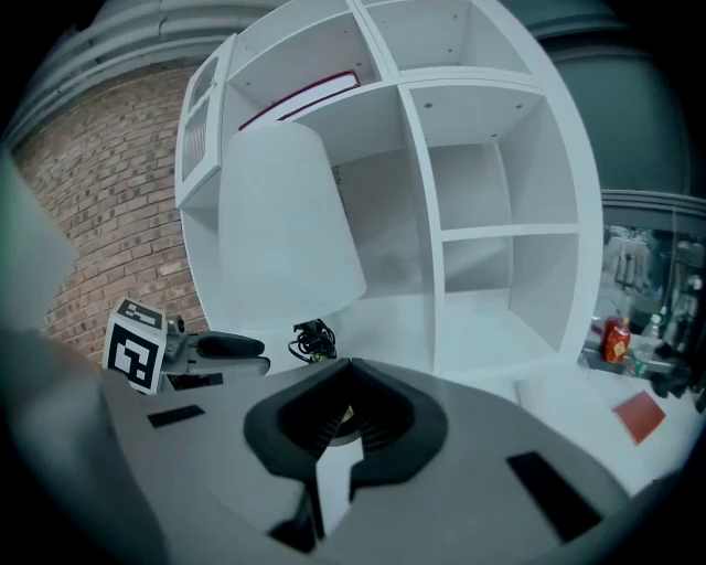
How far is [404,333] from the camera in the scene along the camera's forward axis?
41.9cm

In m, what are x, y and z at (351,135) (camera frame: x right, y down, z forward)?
(-0.007, -0.320, 0.300)

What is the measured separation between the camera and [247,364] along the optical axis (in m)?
0.16

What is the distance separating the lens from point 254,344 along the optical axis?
0.19 meters

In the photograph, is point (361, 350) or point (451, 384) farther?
point (361, 350)

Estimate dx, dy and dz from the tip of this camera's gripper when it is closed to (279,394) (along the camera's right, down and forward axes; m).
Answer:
(-0.026, -0.002, -0.045)

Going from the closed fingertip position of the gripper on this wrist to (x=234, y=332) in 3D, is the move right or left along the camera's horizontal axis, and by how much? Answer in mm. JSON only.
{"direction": "left", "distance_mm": 467}

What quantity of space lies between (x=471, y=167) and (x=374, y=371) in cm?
59.2

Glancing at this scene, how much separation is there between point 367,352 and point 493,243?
513 mm

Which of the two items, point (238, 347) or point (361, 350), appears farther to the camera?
point (361, 350)

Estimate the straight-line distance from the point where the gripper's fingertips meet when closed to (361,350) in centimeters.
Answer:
30.7

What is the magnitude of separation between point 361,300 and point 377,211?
534 millimetres

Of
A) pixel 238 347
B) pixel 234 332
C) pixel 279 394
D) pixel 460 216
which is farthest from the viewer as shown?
pixel 234 332

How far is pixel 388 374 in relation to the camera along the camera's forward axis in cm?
8.1

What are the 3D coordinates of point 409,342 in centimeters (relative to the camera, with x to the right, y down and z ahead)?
(13.5, 15.3, 38.0)

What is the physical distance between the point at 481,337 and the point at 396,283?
0.55m

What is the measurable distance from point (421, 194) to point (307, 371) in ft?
0.91

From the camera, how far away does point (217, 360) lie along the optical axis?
0.15 m

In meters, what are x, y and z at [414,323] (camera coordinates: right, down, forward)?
(0.171, 0.127, 0.454)

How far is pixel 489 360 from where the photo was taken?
0.841 ft

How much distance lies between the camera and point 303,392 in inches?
2.59

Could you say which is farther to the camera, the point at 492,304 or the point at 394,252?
the point at 394,252

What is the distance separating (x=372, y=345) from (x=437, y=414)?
0.37 m

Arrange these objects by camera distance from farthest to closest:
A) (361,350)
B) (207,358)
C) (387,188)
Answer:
(387,188) → (361,350) → (207,358)

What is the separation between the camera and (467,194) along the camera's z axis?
420mm

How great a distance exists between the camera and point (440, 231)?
0.21 meters

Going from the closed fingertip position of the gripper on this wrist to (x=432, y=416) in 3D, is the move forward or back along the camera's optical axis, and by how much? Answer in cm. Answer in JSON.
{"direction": "back", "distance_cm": 6.0}
